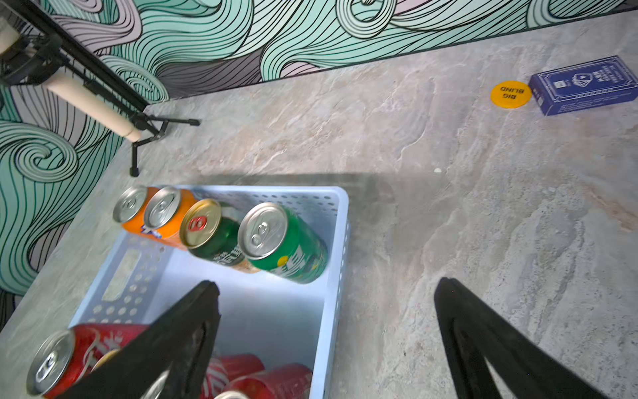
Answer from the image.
pixel (399, 203) to the green can seen at (286, 245) dist: 19cm
estimated depth of pixel (133, 190): 32cm
camera proximity pixel (437, 202) vs the green can seen at (286, 245): the green can seen at (286, 245)
pixel (188, 182) distance from viewpoint: 50cm
pixel (399, 203) camera depth: 32cm
deeper of pixel (215, 51) and pixel (246, 313): pixel (215, 51)
